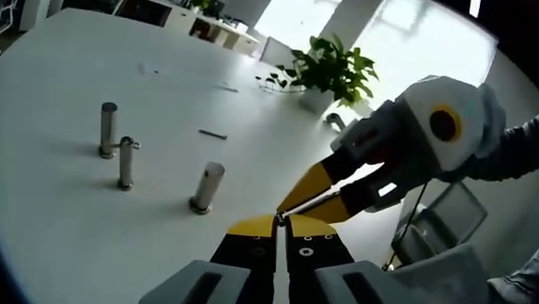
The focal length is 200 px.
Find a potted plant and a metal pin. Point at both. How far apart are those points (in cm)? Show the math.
Potted plant: at (333, 73), depth ≈ 78.0 cm
Metal pin: at (108, 108), depth ≈ 15.0 cm
Offset across the image ≈ 45.5 cm
Depth offset = 78.0 − 15.0 = 63.0 cm
Straight-line distance = √(offset across the image² + depth offset²) = √(45.5² + 63.0²) = 77.7 cm
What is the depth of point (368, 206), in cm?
13.2
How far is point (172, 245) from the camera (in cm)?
14.6
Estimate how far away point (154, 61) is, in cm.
44.0
